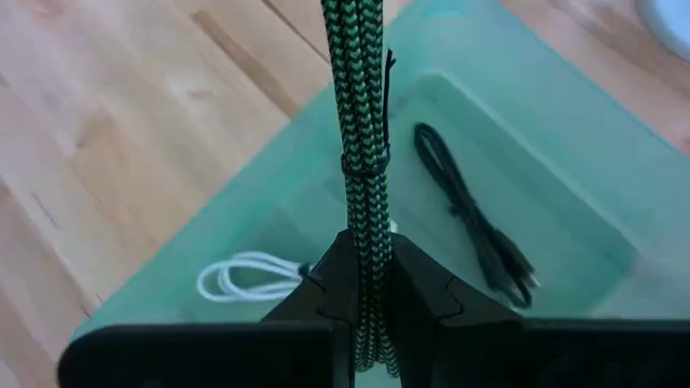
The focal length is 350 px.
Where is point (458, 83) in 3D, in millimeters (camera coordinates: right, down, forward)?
(72, -68, 220)

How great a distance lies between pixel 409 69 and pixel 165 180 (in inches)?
7.01

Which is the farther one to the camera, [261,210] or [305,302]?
[261,210]

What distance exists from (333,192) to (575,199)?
0.473 feet

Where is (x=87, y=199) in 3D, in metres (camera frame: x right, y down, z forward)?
(-0.179, 0.005, 0.243)

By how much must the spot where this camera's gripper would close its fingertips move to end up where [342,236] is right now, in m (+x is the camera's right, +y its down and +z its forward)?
(-0.011, -0.005, -0.006)

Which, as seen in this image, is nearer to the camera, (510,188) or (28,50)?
(510,188)

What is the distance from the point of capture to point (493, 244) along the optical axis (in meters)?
0.20

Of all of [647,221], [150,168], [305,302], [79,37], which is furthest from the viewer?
[79,37]

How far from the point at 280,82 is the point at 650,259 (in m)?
0.25

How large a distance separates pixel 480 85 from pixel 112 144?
0.25 m

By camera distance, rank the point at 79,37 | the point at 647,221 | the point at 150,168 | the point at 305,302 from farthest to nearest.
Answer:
the point at 79,37, the point at 150,168, the point at 647,221, the point at 305,302

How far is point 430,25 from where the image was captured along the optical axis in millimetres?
226

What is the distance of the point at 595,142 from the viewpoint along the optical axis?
0.21 metres

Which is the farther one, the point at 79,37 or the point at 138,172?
the point at 79,37

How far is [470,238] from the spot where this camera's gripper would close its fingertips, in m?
0.12

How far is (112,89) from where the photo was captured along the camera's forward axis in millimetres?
252

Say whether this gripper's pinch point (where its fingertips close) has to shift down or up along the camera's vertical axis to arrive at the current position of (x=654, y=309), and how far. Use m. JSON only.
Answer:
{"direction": "down", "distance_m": 0.047}

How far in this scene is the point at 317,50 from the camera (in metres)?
0.23

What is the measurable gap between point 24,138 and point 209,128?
146 millimetres

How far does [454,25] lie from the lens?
22.4 cm

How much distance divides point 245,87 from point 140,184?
0.321 ft

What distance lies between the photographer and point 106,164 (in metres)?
0.24

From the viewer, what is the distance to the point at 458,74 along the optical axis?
221 millimetres

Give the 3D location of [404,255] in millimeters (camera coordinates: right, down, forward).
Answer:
(15, 16, 88)

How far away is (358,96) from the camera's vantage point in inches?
3.20

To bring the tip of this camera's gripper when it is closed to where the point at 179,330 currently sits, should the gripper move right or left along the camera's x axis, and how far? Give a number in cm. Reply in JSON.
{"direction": "left", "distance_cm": 2.7}
